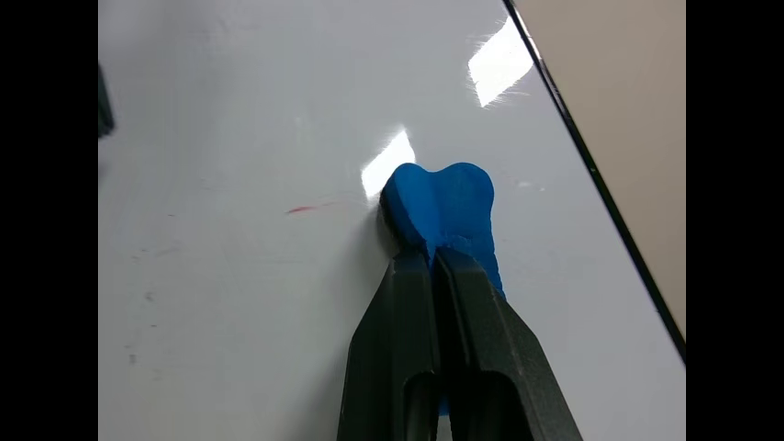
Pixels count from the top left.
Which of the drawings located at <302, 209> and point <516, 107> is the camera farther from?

Point <516, 107>

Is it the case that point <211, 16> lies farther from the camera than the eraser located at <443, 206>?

Yes

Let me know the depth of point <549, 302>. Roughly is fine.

About 113 millimetres

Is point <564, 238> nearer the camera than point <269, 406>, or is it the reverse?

Point <269, 406>

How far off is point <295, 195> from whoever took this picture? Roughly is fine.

About 111 millimetres

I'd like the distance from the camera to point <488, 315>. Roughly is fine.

About 67 millimetres

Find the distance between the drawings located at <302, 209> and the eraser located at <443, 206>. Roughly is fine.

About 43 millimetres

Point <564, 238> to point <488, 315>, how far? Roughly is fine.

About 71 millimetres

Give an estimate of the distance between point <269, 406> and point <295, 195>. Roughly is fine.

About 58 millimetres

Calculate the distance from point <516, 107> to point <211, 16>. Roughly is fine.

About 120 millimetres

